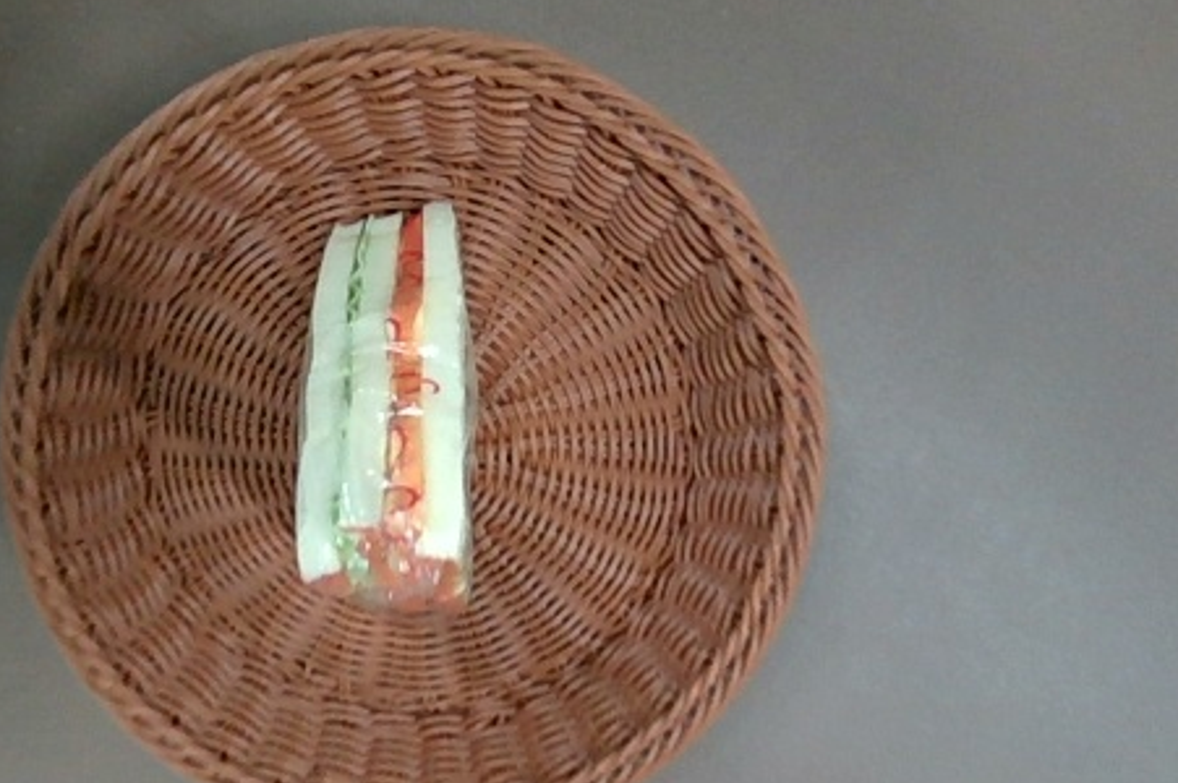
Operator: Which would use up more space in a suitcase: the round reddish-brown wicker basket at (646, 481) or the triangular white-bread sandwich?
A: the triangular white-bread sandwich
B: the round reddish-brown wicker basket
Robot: B
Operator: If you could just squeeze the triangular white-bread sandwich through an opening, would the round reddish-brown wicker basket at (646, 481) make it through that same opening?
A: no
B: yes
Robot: A
